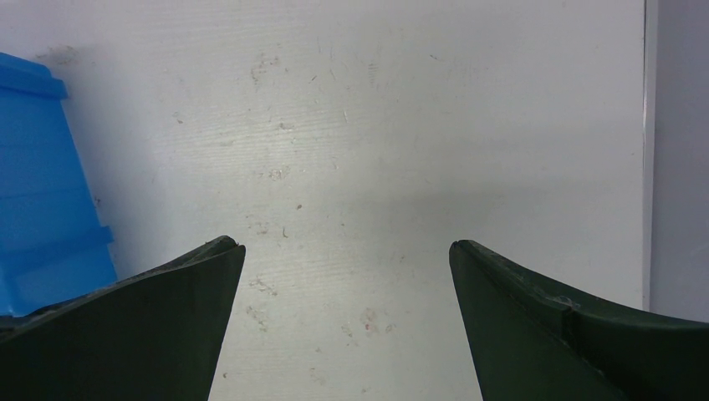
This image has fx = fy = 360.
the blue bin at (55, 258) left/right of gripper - left
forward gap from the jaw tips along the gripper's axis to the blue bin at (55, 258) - 6.4 cm
